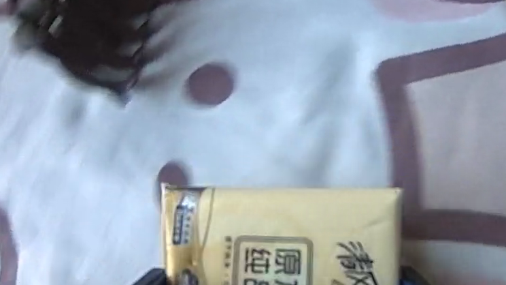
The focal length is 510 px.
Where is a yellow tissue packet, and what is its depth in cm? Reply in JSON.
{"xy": [273, 275], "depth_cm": 12.5}
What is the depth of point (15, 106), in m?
0.216
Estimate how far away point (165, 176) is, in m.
0.190
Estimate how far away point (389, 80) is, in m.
0.185
